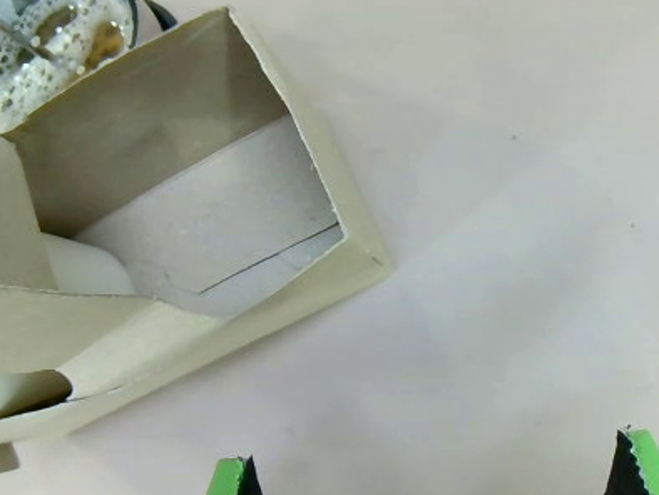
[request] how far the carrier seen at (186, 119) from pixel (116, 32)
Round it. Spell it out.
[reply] five centimetres
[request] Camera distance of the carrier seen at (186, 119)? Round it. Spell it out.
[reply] twenty-three centimetres
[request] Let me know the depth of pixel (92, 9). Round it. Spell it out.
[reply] twenty centimetres
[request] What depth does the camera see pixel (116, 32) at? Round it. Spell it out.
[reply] twenty-two centimetres
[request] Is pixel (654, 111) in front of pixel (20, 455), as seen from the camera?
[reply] yep
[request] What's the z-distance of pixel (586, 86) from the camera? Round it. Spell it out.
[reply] twenty-three centimetres
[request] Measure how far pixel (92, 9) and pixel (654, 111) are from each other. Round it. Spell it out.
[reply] twenty-two centimetres
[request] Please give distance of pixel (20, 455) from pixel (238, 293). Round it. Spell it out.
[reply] fifteen centimetres
